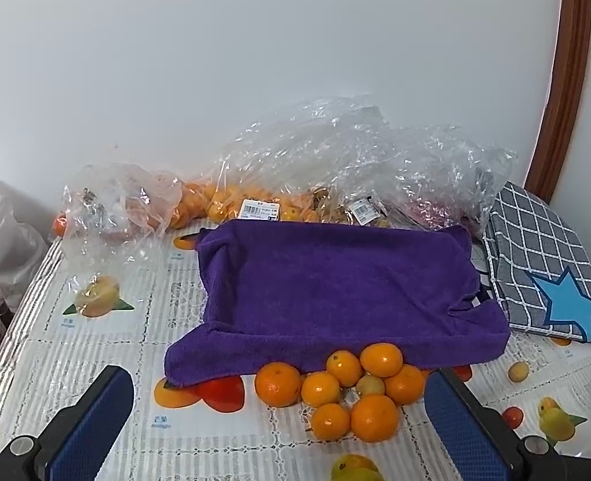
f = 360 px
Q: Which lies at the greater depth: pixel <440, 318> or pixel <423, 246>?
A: Pixel <423, 246>
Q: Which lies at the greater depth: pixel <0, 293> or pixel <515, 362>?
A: Pixel <0, 293>
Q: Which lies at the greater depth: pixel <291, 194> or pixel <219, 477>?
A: Pixel <291, 194>
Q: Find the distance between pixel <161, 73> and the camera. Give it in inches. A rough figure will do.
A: Approx. 20 in
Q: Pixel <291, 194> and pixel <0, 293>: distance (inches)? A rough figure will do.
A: Approx. 20 in
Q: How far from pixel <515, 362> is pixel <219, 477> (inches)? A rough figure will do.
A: Approx. 13 in
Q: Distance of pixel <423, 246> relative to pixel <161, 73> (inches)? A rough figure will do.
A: Approx. 19 in
